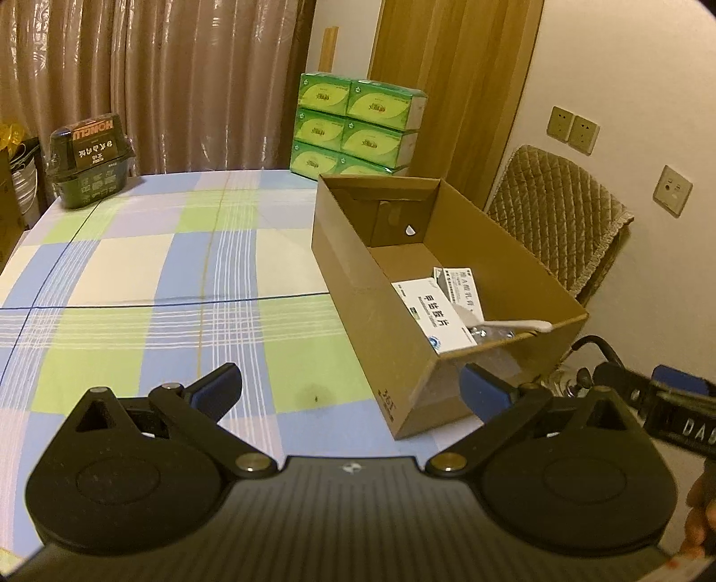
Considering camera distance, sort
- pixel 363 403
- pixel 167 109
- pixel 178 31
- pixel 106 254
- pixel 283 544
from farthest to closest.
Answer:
1. pixel 167 109
2. pixel 178 31
3. pixel 106 254
4. pixel 363 403
5. pixel 283 544

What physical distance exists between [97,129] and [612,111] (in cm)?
114.6

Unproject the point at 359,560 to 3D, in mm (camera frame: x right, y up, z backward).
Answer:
(1, -41, -37)

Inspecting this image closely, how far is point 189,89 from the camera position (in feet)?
3.94

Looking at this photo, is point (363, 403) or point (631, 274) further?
point (631, 274)

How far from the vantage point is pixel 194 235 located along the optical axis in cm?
50.9

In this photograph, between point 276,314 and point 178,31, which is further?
point 178,31

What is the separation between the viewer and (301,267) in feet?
1.60

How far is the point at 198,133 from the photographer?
134.9cm

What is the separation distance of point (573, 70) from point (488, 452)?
3.292 ft

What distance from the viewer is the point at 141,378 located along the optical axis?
0.29 metres

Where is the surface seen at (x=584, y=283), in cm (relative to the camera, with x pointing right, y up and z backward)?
(53.7, 0.4, -63.7)

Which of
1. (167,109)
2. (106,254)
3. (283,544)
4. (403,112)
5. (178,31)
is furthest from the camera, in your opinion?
(167,109)

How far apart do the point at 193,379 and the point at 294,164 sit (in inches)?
22.71

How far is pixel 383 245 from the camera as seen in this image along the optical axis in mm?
562

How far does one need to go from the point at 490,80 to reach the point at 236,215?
0.77m

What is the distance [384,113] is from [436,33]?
325mm

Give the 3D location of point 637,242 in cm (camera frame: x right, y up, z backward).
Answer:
(65.8, 9.8, -55.5)

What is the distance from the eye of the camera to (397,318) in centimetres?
26.8

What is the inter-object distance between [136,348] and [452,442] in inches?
14.21

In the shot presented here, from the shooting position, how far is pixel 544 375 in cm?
33.7

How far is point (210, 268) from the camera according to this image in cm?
45.2

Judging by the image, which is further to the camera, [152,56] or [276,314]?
[152,56]
